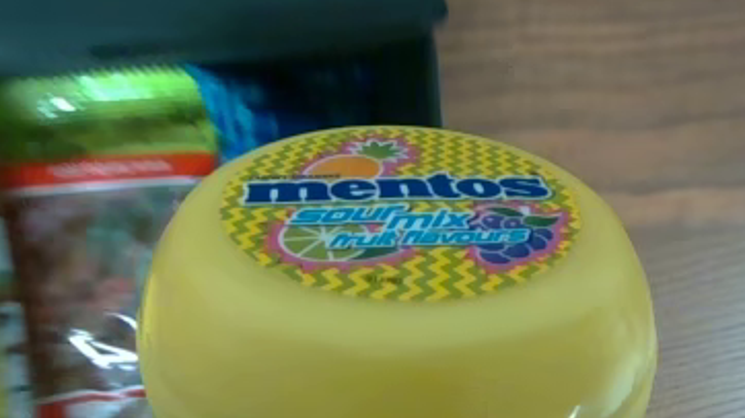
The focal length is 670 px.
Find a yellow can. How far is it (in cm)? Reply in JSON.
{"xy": [398, 342], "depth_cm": 5.9}
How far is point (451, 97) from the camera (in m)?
0.24
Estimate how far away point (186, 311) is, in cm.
6.5
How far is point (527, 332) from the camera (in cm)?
6.1
